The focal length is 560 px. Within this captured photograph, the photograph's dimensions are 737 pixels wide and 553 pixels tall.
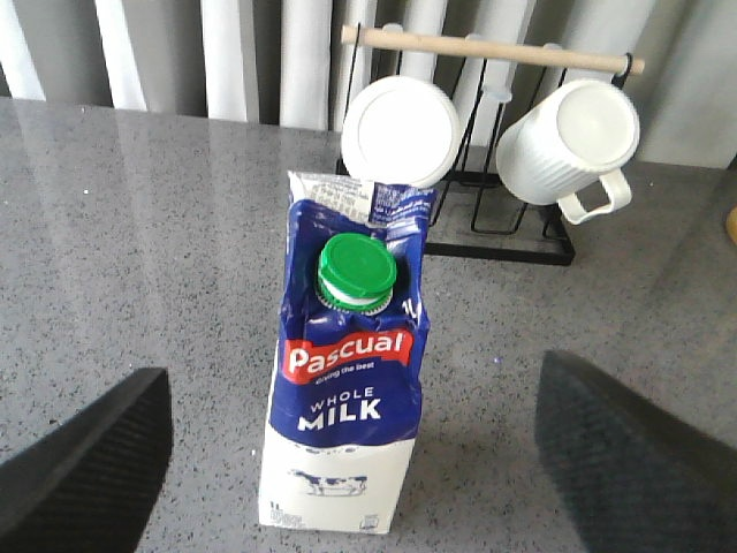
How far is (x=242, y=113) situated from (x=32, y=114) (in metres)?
0.220

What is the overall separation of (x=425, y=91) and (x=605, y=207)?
17.2cm

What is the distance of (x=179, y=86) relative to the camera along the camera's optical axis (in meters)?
0.646

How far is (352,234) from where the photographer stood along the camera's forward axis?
0.732 ft

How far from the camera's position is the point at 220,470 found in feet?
1.134

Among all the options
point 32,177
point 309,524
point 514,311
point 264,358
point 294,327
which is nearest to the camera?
point 294,327

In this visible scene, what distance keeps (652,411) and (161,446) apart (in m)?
0.075

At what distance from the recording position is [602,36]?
601 millimetres

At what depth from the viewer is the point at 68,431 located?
3.06 inches

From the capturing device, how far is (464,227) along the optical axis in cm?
54.8

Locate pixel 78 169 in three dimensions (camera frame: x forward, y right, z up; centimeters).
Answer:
(55.0, -28.0, 7.8)

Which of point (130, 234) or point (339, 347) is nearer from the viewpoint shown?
point (339, 347)

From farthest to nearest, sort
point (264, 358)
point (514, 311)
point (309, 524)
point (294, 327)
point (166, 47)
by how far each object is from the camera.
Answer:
point (166, 47) → point (514, 311) → point (264, 358) → point (309, 524) → point (294, 327)

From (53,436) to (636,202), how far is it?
0.647m

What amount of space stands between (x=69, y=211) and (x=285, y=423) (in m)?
0.368

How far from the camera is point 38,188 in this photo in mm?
523

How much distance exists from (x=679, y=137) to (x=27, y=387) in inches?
28.32

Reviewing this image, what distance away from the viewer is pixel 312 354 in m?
0.211

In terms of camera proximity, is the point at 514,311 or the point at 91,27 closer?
the point at 514,311

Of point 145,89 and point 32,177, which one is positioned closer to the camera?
point 32,177

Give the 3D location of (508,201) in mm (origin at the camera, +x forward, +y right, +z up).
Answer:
(592, 146, 52)

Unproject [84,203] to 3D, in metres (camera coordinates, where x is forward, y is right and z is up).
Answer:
(0.515, -0.257, 0.043)

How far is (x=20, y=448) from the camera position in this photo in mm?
341
